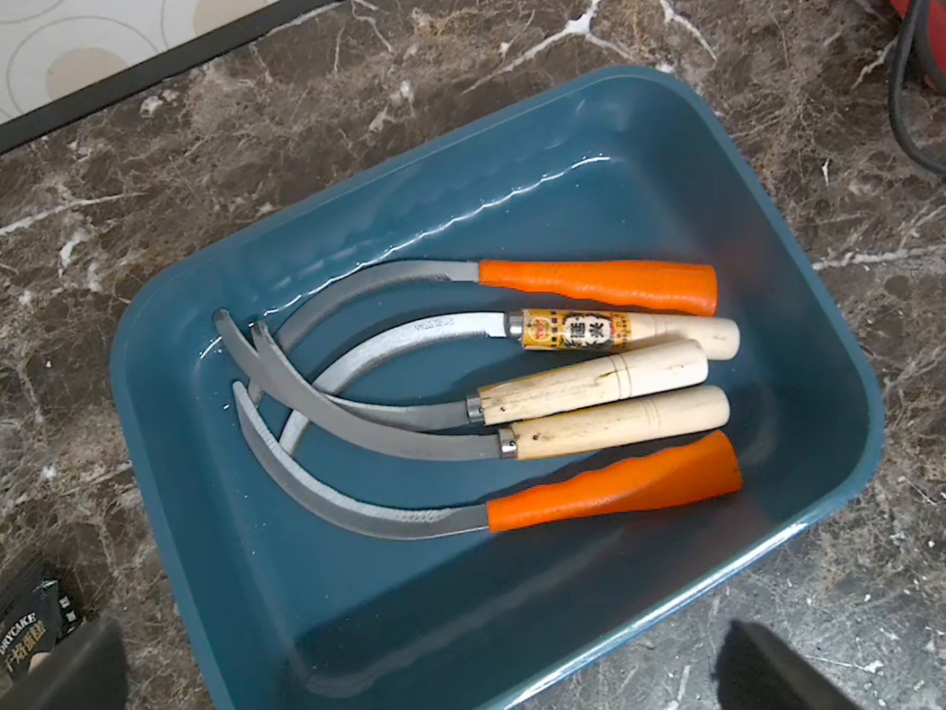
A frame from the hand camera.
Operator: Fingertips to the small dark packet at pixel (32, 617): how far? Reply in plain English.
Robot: The small dark packet at pixel (32, 617) lies roughly 322 mm from the fingertips.
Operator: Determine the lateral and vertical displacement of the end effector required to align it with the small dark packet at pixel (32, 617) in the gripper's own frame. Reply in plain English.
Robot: To line the gripper up with the small dark packet at pixel (32, 617) in its own frame, it should move 208 mm left and 192 mm down.
